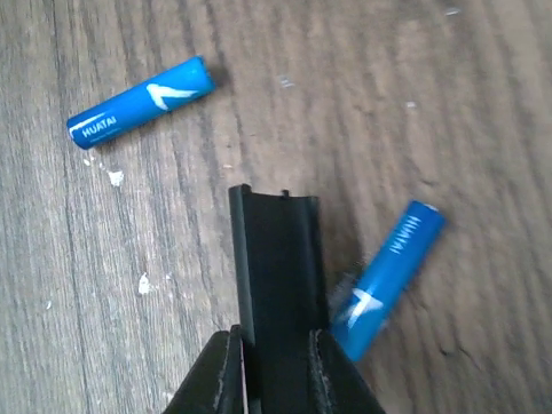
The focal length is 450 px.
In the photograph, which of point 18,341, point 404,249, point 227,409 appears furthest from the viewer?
point 18,341

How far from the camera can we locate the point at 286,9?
0.421 ft

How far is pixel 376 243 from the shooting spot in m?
0.120

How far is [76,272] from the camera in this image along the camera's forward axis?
13.3cm

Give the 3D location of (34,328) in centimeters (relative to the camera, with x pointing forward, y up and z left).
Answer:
(13.3, -3.6, 7.1)

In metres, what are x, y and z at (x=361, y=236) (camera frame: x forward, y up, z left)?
(0.121, -0.008, -0.023)

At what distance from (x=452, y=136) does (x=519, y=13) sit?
39 mm

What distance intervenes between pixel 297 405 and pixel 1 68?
0.134 metres

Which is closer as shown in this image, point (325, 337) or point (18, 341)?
point (325, 337)

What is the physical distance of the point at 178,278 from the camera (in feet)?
0.419

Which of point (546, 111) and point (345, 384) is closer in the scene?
point (345, 384)

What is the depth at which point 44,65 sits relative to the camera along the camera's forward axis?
139mm

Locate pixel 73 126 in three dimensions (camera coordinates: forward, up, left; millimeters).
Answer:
(125, 23, 57)

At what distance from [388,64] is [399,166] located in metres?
0.029

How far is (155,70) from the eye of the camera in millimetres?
133

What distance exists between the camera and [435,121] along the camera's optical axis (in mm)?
120

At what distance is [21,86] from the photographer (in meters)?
0.140

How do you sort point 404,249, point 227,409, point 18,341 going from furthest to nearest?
1. point 18,341
2. point 404,249
3. point 227,409

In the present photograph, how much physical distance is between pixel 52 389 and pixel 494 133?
144 mm

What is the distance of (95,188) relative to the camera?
0.438 feet

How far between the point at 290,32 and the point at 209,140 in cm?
3.9

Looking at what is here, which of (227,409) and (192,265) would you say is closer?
(227,409)

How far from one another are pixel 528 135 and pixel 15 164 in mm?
149
